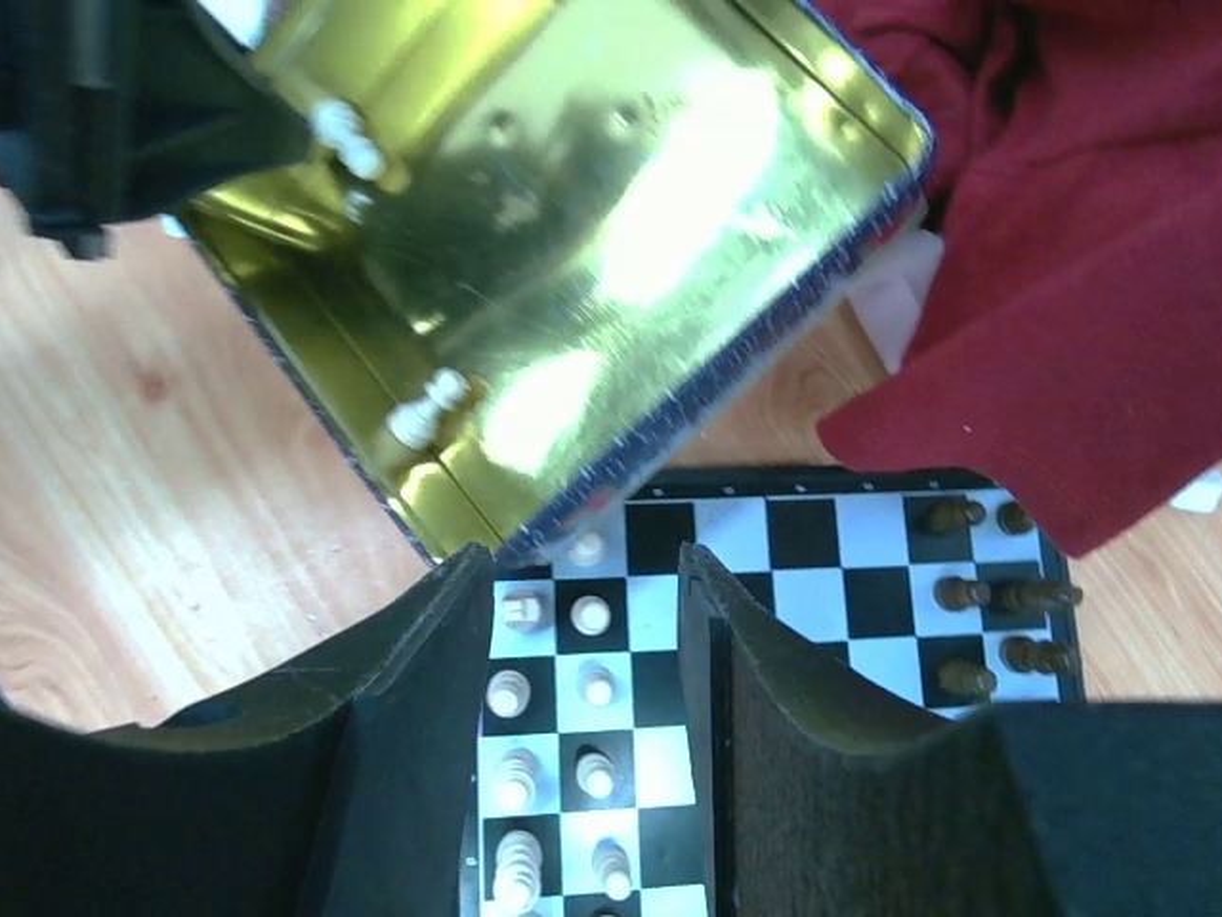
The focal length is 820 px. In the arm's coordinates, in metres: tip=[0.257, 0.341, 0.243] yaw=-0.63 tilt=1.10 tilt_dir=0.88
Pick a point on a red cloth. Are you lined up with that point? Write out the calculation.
Red cloth: at (1194, 253)
Going straight down, the gripper lands at: (543, 610)
Offset right in the image ≈ 0.124 m
Offset up in the image ≈ 0.063 m
Image right, in the arm's axes = (cos(yaw), sin(yaw)) = (cos(-0.63), sin(-0.63)) = (0.808, -0.589)
Image up, in the arm's axes = (-sin(yaw), cos(yaw)) = (0.589, 0.808)
Move = offset right × image right + offset up × image up = 0.124 × (0.808, -0.589) + 0.063 × (0.589, 0.808) = (0.137, -0.022) m
Target = tip + move = (0.257, 0.341) + (0.137, -0.022) = (0.394, 0.319) m
Length of the move = √(0.137² + (-0.022)²) = 0.139 m
Lined up (within 0.02 m)? 0.139 ≥ 0.02, so no
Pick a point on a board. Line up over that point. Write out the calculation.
Board: at (812, 530)
Going straight down, the gripper lands at: (543, 610)
Offset right in the image ≈ 0.120 m
Offset up in the image ≈ 0.036 m
Image right, in the arm's axes = (cos(yaw), sin(yaw)) = (cos(-0.63), sin(-0.63)) = (0.808, -0.589)
Image up, in the arm's axes = (-sin(yaw), cos(yaw)) = (0.589, 0.808)
Move = offset right × image right + offset up × image up = 0.120 × (0.808, -0.589) + 0.036 × (0.589, 0.808) = (0.118, -0.042) m
Target = tip + move = (0.257, 0.341) + (0.118, -0.042) = (0.375, 0.299) m
Length of the move = √(0.118² + (-0.042)²) = 0.125 m
Lined up to begin with (within 0.02 m)? 0.125 ≥ 0.02, so no
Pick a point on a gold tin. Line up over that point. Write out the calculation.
Gold tin: at (655, 153)
Going straight down, the gripper lands at: (543, 610)
Offset right in the image ≈ 0.029 m
Offset up in the image ≈ 0.139 m
Image right, in the arm's axes = (cos(yaw), sin(yaw)) = (cos(-0.63), sin(-0.63)) = (0.808, -0.589)
Image up, in the arm's axes = (-sin(yaw), cos(yaw)) = (0.589, 0.808)
Move = offset right × image right + offset up × image up = 0.029 × (0.808, -0.589) + 0.139 × (0.589, 0.808) = (0.105, 0.095) m
Target = tip + move = (0.257, 0.341) + (0.105, 0.095) = (0.362, 0.436) m
Length of the move = √(0.105² + 0.095²) = 0.142 m
Lined up to begin with (within 0.02 m)? 0.142 ≥ 0.02, so no
